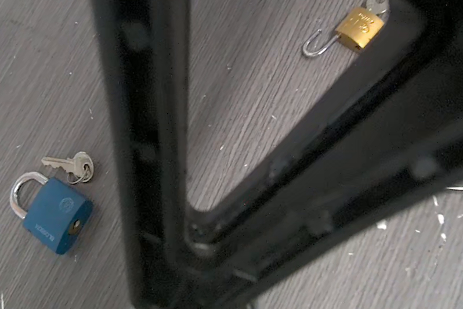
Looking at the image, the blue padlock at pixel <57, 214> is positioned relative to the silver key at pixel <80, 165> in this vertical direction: down.
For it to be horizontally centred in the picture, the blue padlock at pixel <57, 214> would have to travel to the right.
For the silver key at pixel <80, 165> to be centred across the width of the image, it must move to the right.
